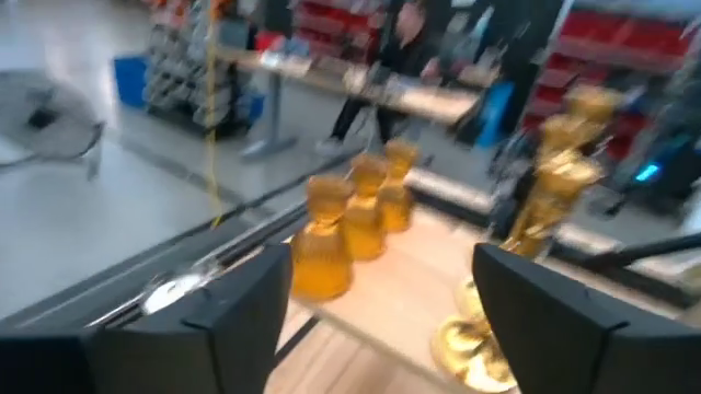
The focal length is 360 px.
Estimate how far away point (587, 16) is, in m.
3.299
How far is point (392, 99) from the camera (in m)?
2.478
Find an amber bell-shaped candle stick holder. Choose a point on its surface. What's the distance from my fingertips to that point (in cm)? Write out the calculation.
Where the fingertips would meet: at (386, 262), depth ~ 11.0 cm
Amber bell-shaped candle stick holder: at (322, 279), depth ~ 29.0 cm
Ahead = object depth - fingertip depth = 29.0 - 11.0 = 18.0 cm
Right of the fingertips ~ -3.5 cm
Down from the fingertips ~ 4.6 cm
Total distance = sqrt(ahead**2 + right**2 + down**2) = sqrt(18.0**2 + (-3.5)**2 + 4.6**2) = 18.9 cm
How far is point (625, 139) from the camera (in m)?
3.552
